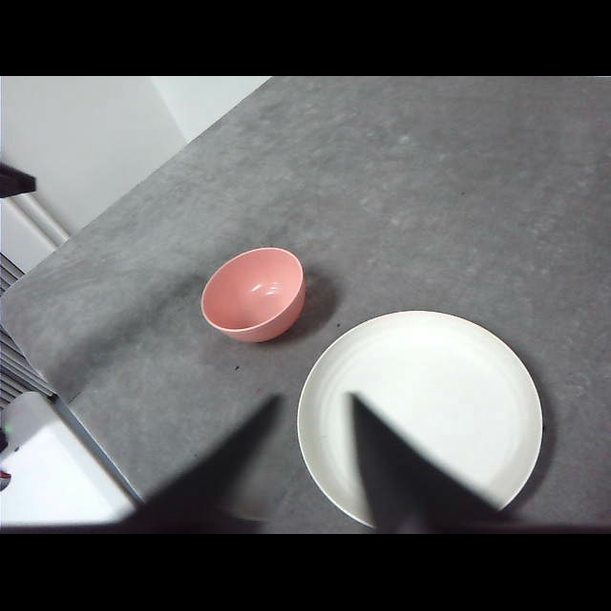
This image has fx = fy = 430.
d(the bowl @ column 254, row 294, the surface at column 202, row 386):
12.5 centimeters
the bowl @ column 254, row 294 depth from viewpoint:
53.0 centimeters
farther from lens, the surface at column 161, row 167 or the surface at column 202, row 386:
The surface at column 161, row 167
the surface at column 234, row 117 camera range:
88.3 centimeters
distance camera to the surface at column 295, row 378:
45.0 centimeters
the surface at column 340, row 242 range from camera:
56.1 centimeters
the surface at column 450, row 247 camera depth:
49.9 centimeters
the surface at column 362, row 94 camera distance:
78.7 centimeters
